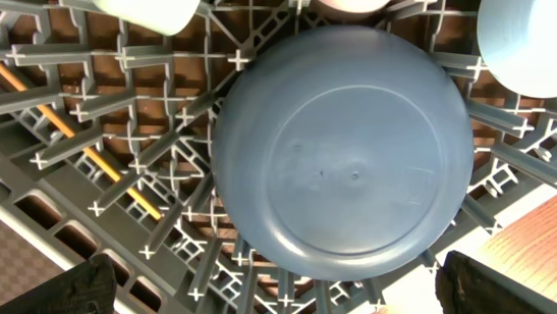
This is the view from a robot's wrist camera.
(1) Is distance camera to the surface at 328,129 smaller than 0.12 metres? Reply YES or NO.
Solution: NO
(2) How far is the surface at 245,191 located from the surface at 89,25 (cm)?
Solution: approximately 21.2 centimetres
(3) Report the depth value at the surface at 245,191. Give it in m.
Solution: approximately 0.225 metres
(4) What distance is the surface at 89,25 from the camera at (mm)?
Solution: approximately 289 millimetres
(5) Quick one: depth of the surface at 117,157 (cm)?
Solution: approximately 33.2 centimetres
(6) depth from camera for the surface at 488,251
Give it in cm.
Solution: approximately 35.5 centimetres
